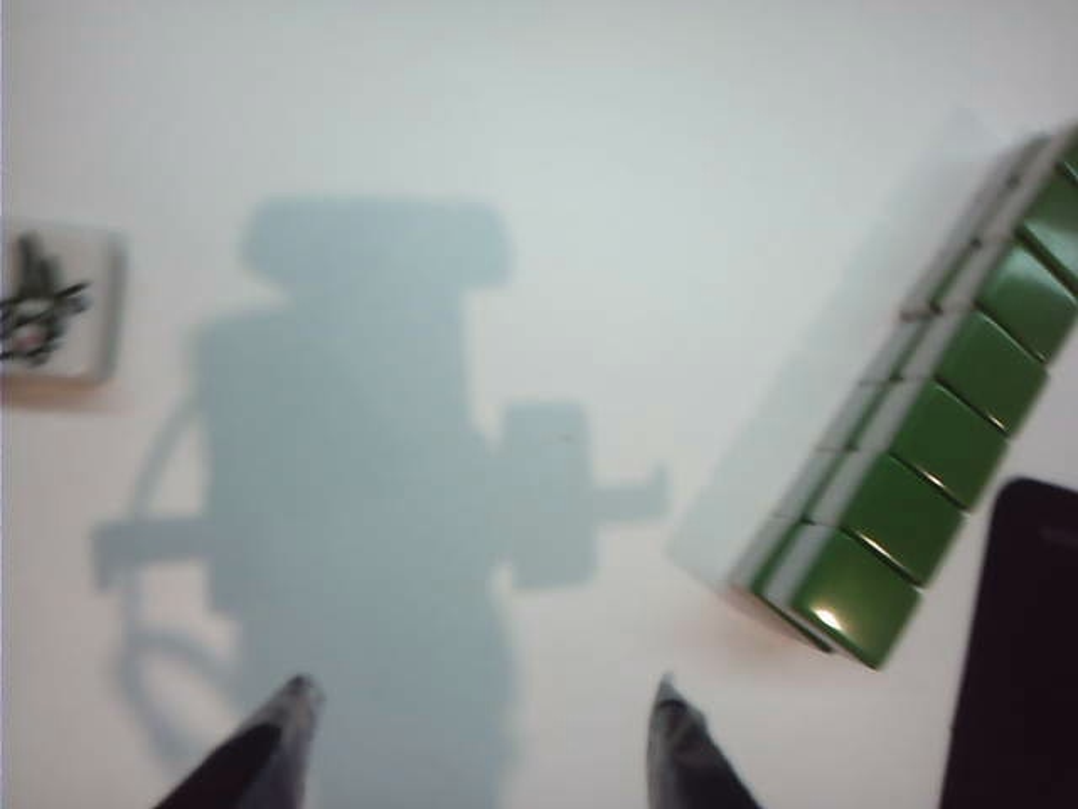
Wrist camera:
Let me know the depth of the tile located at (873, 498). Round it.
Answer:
approx. 11 in
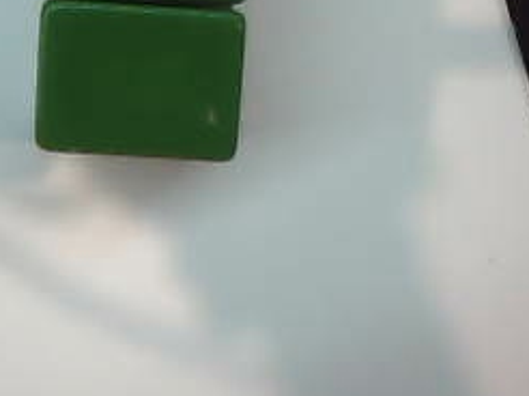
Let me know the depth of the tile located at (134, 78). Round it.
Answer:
approx. 8 in
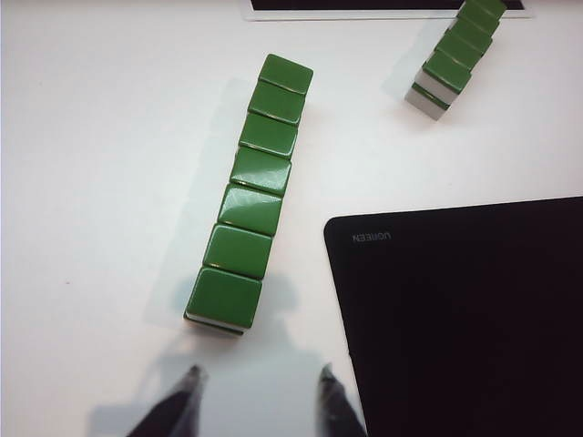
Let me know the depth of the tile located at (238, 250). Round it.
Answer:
approx. 11 in
